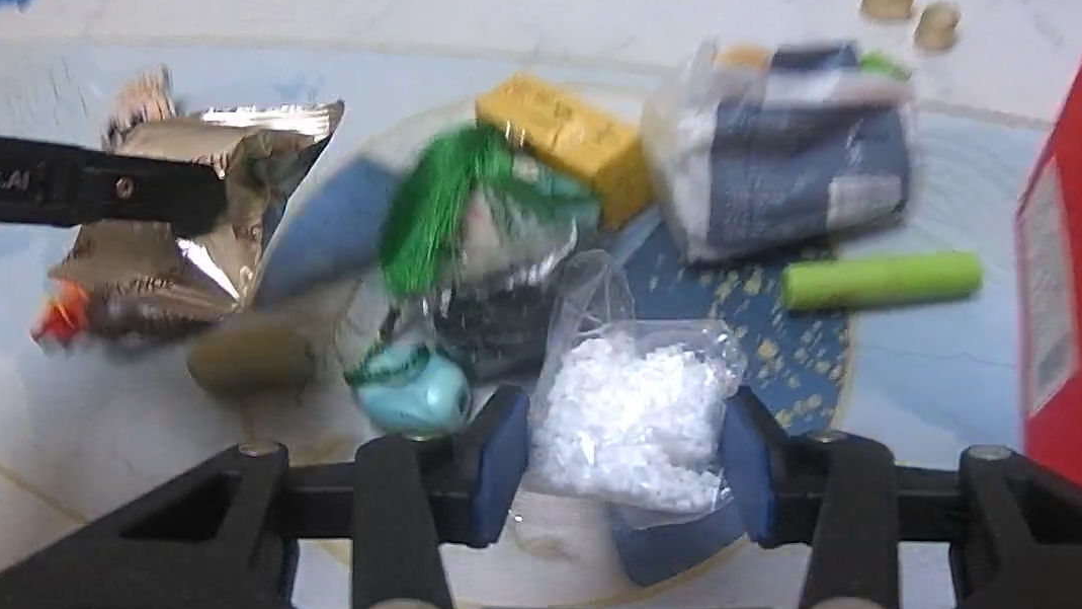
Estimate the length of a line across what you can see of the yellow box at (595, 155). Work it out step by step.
Actual size ≈ 8.4 cm
Endpoints: (507, 80), (651, 202)
Size in the image = sqrt((651 - 507)^2 + (202 - 80)^2) = 189 px
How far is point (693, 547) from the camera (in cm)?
22.7
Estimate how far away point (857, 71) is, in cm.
28.9
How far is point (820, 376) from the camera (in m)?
0.266
